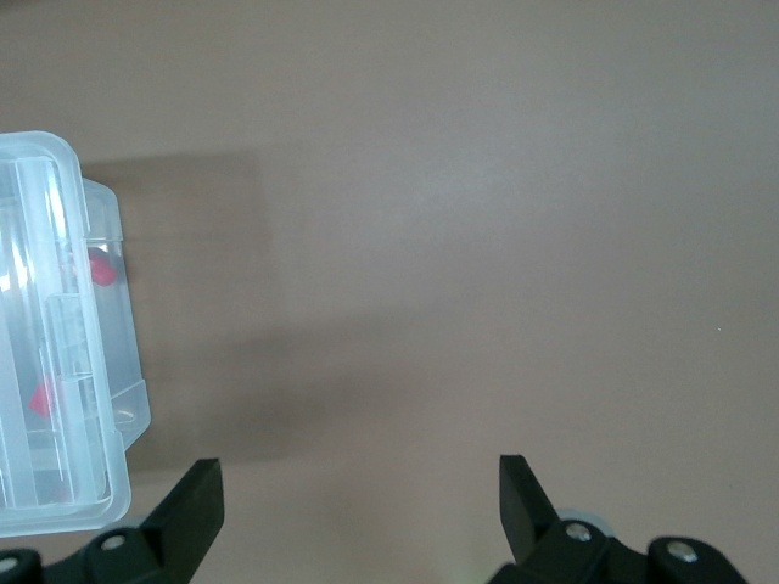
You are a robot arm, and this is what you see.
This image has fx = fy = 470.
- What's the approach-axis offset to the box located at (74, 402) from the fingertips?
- 30.7cm
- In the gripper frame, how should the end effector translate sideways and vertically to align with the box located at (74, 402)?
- 31.1cm left, then 8.7cm down
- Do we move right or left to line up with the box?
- left
